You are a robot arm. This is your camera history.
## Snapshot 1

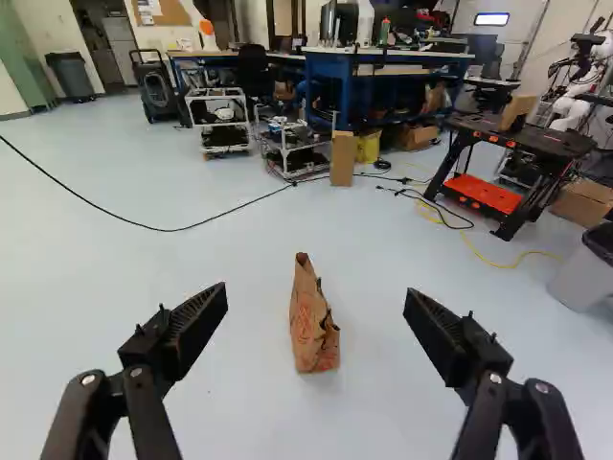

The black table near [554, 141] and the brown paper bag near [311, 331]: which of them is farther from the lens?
black table
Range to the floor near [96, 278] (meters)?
1.27
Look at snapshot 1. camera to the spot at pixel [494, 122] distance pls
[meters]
1.58
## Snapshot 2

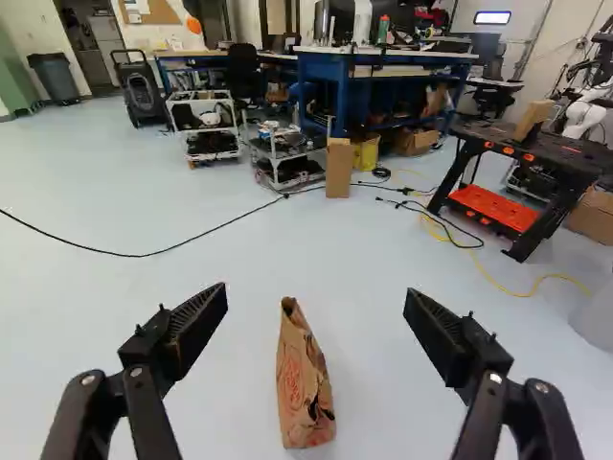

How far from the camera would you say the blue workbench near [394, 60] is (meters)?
1.79
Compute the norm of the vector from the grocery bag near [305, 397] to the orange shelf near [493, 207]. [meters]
1.75
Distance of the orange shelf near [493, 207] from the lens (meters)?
1.61
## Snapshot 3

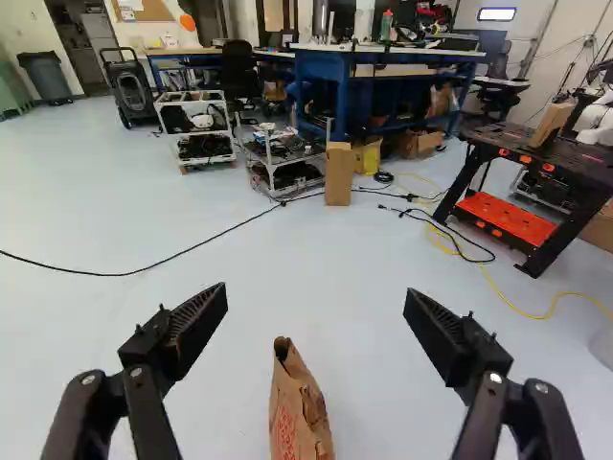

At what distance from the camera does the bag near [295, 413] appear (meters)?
0.58
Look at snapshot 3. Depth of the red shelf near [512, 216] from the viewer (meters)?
1.51
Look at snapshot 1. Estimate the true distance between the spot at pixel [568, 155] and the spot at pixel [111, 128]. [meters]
5.02
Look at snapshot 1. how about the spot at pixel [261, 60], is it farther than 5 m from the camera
No.
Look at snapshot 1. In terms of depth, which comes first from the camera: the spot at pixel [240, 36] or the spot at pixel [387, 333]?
spot at pixel [387, 333]
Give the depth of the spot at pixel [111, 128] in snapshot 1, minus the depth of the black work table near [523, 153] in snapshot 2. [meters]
2.18
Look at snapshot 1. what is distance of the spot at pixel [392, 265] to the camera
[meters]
1.37
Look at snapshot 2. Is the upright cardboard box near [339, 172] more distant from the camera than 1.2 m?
Yes.
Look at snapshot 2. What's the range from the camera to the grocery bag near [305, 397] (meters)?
0.63
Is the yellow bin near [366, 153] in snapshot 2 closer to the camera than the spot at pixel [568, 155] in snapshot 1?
No.
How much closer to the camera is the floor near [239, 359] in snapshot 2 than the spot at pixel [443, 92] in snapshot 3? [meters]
1.34
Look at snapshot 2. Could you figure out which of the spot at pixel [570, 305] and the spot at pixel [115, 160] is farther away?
spot at pixel [115, 160]
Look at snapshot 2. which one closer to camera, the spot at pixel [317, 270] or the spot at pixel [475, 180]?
spot at pixel [317, 270]
